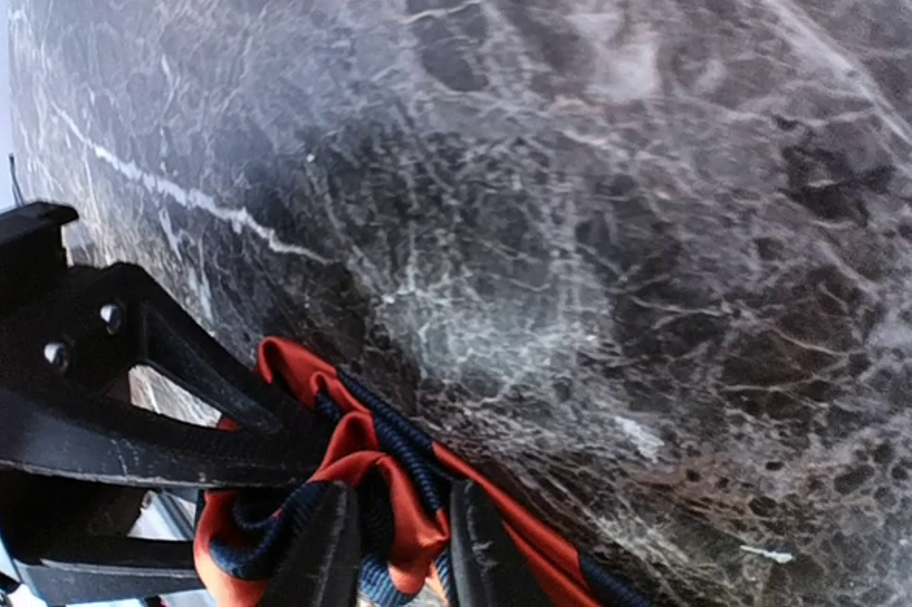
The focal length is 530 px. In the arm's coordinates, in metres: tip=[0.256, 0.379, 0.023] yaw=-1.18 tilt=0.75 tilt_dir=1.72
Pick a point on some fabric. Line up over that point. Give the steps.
Fabric: pixel (401, 474)
Where the gripper would land: (403, 505)
Offset right in the image ≈ -0.002 m
Offset up in the image ≈ 0.005 m
Image right, in the arm's axes = (cos(yaw), sin(yaw)) = (cos(-1.18), sin(-1.18)) = (0.381, -0.925)
Image up, in the arm's axes = (-sin(yaw), cos(yaw)) = (0.925, 0.381)
Move = offset right · image right + offset up · image up = -0.002 · (0.381, -0.925) + 0.005 · (0.925, 0.381) = (0.004, 0.004) m
Goal = tip + move = (0.256, 0.379) + (0.004, 0.004) = (0.260, 0.383) m
Length of the move = √(0.004² + 0.004²) = 0.006 m
Lined up before moving (within 0.02 m)? 0.006 < 0.02, so yes
